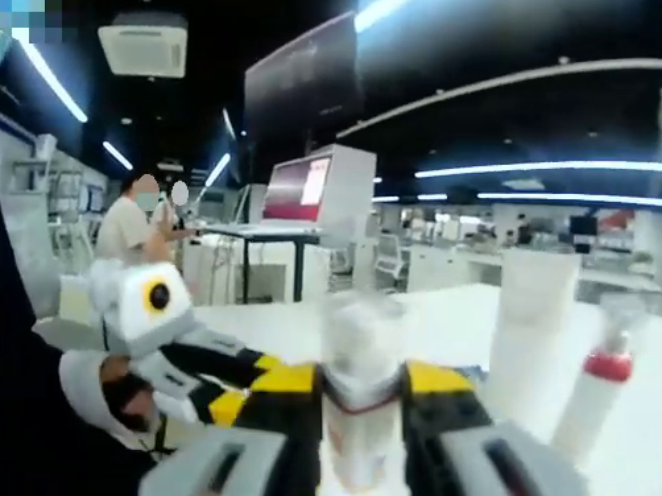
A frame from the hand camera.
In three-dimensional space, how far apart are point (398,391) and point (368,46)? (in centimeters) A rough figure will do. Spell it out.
two hundred ninety-six centimetres
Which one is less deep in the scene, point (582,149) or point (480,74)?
point (480,74)
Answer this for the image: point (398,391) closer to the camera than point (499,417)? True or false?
true
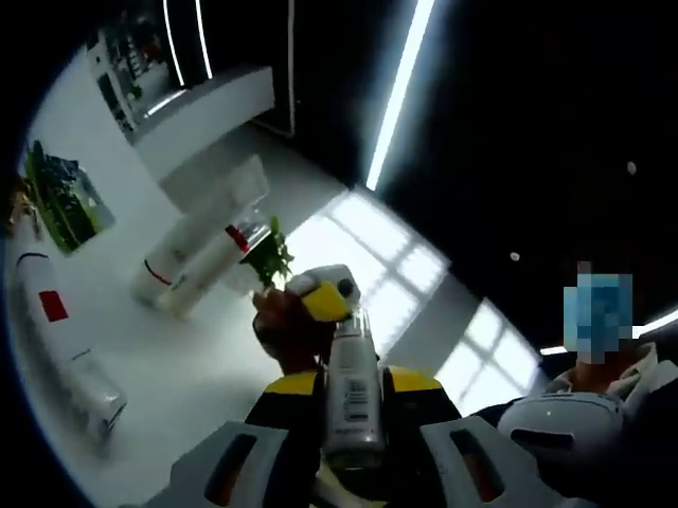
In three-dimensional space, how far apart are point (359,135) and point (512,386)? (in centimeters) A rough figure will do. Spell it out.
four hundred fourteen centimetres
